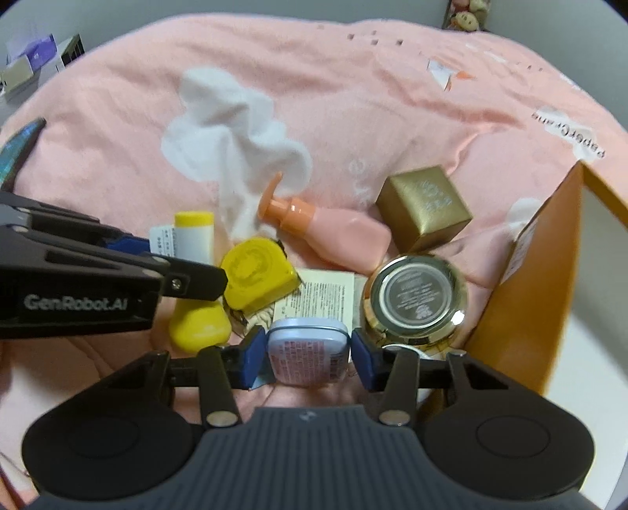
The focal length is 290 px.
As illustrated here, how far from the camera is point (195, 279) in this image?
0.420ft

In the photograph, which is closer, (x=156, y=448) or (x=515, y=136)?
(x=156, y=448)

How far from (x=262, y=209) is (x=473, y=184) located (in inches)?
8.23

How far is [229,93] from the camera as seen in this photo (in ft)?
0.649

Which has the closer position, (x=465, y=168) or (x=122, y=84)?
(x=122, y=84)

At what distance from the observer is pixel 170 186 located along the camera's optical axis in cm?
17.5

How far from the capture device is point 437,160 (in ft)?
0.874

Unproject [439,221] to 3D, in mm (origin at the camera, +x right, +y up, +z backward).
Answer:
(100, 34, -212)

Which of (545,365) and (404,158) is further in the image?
(404,158)

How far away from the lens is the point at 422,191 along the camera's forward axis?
22.1 cm

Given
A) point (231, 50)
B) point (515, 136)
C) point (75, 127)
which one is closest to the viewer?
point (75, 127)

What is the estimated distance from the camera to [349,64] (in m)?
0.262

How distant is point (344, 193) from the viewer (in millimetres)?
239

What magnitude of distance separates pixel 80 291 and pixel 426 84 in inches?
15.38

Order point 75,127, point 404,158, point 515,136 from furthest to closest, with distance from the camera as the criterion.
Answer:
point 515,136 > point 404,158 > point 75,127

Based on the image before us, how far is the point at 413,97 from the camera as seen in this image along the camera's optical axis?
0.290 metres

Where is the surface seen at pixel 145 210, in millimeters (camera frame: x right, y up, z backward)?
(-104, 34, -162)

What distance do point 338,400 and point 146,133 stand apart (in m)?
0.226

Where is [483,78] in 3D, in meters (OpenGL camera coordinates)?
(0.329, 0.356, -0.405)

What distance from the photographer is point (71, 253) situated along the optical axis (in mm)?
65

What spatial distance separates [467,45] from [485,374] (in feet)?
2.504

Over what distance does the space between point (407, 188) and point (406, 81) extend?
174mm

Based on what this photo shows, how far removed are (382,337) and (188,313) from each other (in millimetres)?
124
